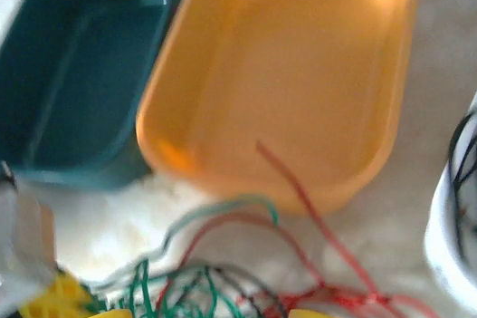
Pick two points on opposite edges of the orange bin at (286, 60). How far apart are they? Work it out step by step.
Actual span ≈ 16.3 cm
Edges: (157, 60), (401, 99)
Span in pixels = √((401 - 157)² + (99 - 60)²) = 247 px
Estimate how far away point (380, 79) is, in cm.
26.8
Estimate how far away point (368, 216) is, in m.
0.245
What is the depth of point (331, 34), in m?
0.305
